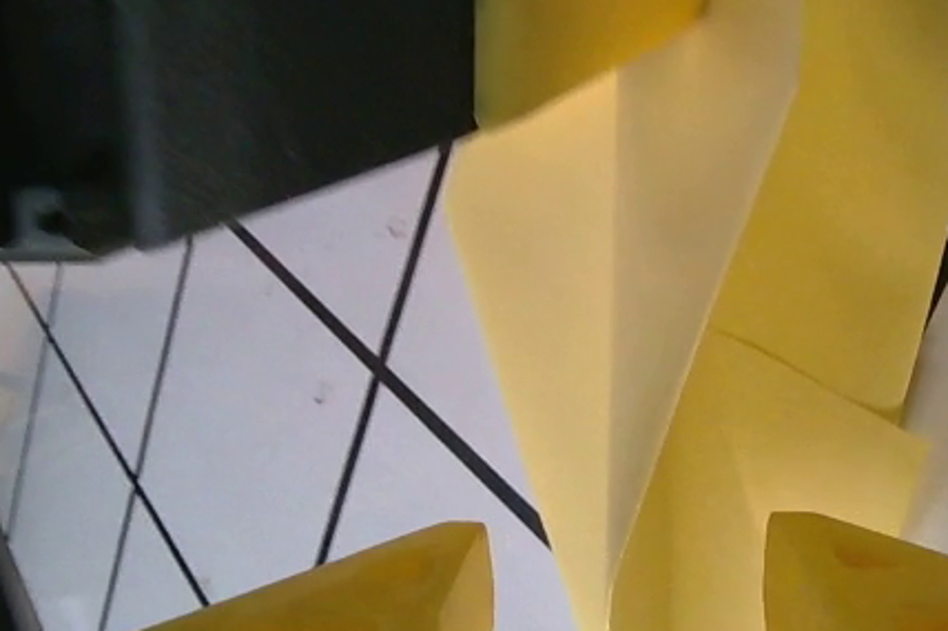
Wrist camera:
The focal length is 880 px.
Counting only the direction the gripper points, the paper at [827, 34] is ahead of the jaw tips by five centimetres.
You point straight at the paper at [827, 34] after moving three centimetres right and four centimetres up.
